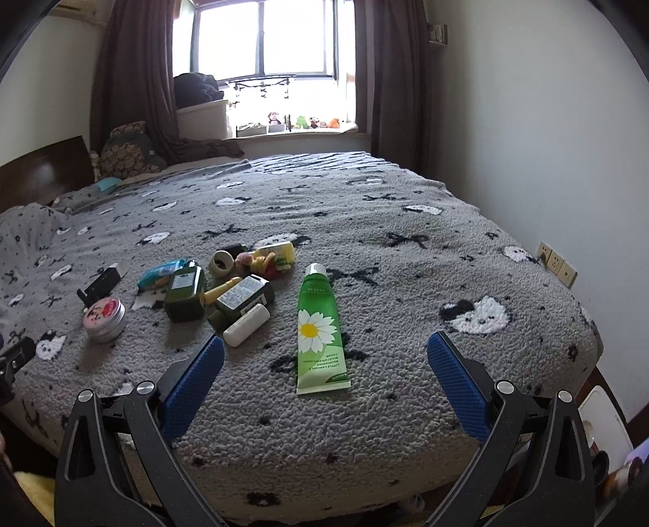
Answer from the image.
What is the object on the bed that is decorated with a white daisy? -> A green squeeze tube
How far is the point at (399, 73) beyond the green tube at pixel (318, 324) as seen from the camera? -> 102.2 cm
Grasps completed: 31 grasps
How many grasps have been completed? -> 31 grasps
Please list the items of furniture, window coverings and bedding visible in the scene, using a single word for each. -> Bed, curtains, blanket, pillow
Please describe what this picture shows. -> Two gripper arms with blue pads extend towards a bed covered with a grey patterned blanket, on which assorted small items are gathered, with a bright window and dark curtains behind.
Hey, which is nearer the camera, the point at (216, 429) or the point at (399, 328)? -> the point at (216, 429)
